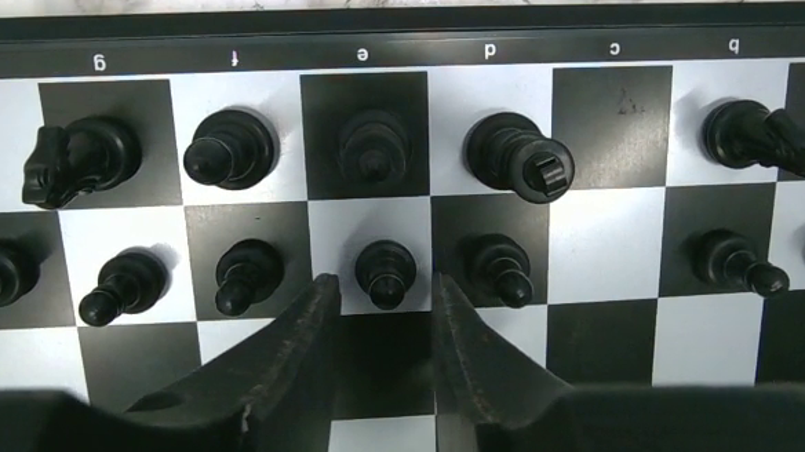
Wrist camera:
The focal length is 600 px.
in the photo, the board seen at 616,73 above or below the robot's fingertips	above
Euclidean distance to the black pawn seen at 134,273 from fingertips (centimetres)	6.3
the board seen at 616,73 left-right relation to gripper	right
